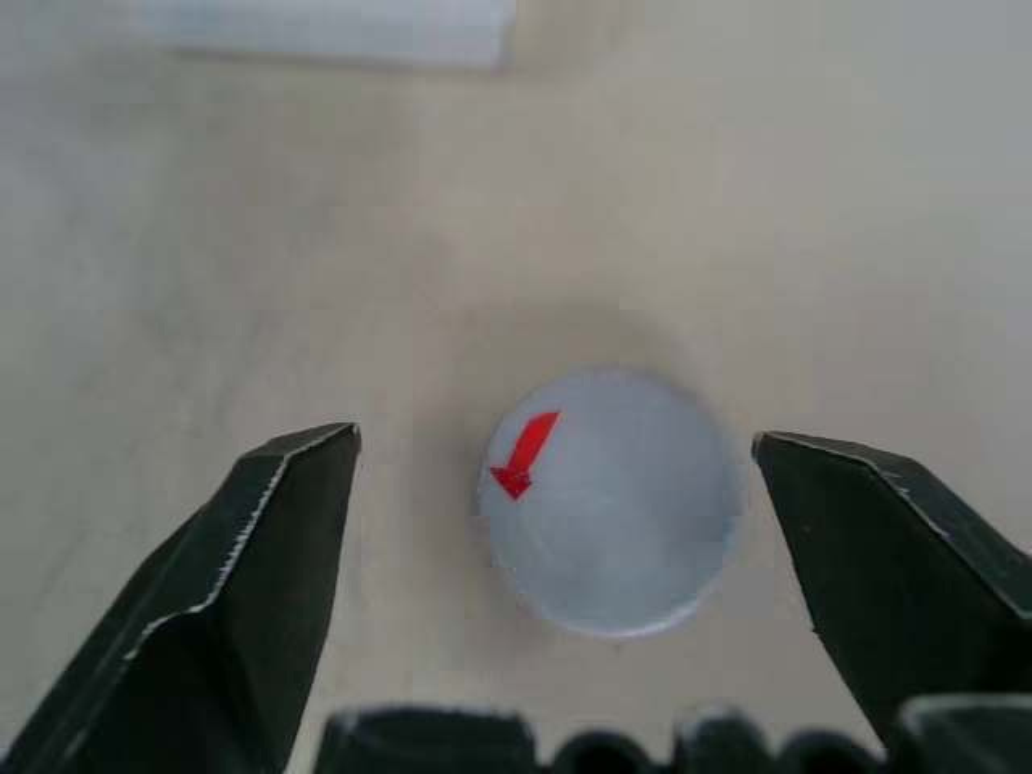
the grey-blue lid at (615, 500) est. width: 48 millimeters
